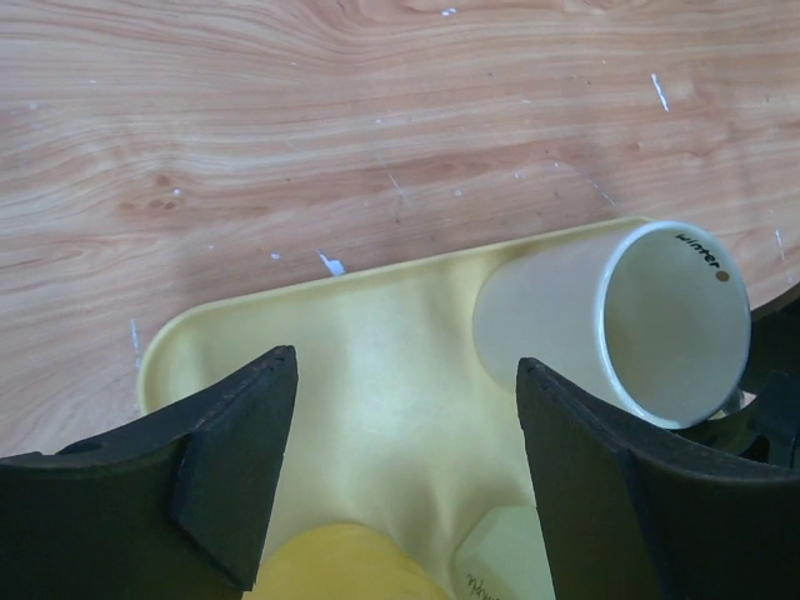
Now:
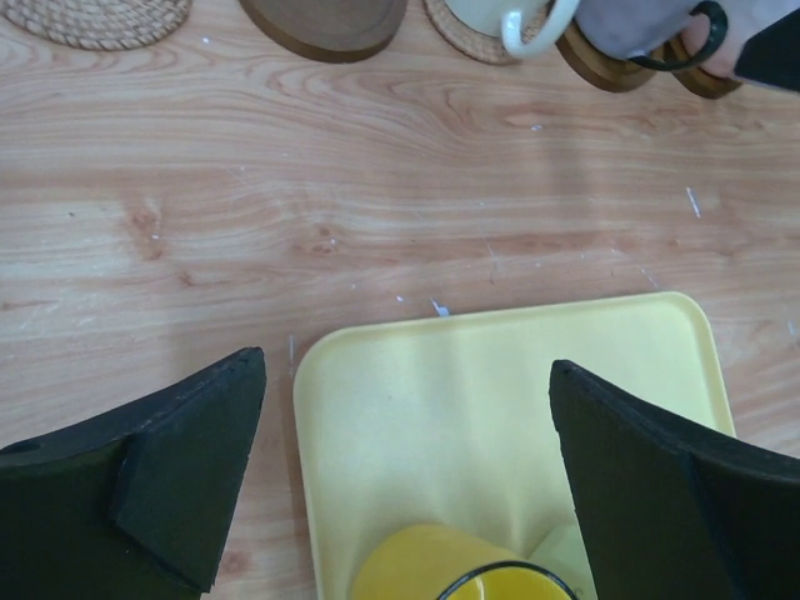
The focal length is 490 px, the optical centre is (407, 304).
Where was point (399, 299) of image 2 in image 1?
[275, 256]
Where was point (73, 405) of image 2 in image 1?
out of view
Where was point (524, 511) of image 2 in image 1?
[454, 490]
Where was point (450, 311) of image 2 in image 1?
[345, 266]
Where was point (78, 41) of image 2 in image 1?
out of view
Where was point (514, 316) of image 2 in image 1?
[428, 262]
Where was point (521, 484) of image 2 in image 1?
[449, 459]
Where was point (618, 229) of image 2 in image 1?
[562, 136]
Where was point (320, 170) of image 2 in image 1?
[148, 98]
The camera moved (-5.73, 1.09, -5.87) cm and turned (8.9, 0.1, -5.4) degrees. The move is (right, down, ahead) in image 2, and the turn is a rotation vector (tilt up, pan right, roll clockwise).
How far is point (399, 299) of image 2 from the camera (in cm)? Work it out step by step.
Match in image 1: (275, 256)
Lens distortion: small
Without the rotation = (275, 256) rotated by (-8.9, -0.1, 5.4) degrees = (276, 320)
Parallax in x = 276 − 399 = -123 px
Pixels from centre = 276 − 407 = -131 px
Depth = (focal length × move right − pixels from centre × move ahead) / parallax = (490 × (-5.73) − (-131) × (-5.87)) / (-123) = (-2807.7 − 768.97) / (-123) = -3576.67 / (-123) = 29.1 cm
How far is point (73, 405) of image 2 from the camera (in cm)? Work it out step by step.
Match in image 1: out of view, so can't triangulate
Depth by eye ≈ 22.2 cm
